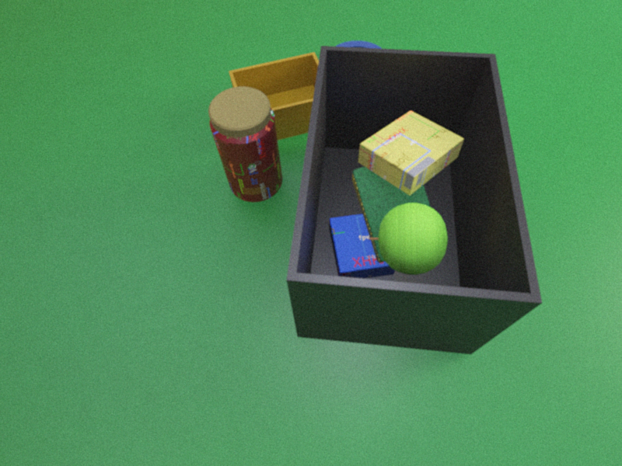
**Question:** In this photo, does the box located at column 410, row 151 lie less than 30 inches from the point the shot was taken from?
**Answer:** yes

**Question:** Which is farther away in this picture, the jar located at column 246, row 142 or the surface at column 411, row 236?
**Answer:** the jar located at column 246, row 142

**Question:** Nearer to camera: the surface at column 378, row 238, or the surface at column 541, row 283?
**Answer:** the surface at column 378, row 238

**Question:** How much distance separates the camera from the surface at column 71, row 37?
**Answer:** 30.3 inches

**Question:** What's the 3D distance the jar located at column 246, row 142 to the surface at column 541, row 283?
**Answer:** 15.7 inches

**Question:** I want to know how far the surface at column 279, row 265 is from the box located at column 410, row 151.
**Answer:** 8.5 inches

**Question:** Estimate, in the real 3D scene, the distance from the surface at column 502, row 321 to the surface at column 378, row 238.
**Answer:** 5.4 inches

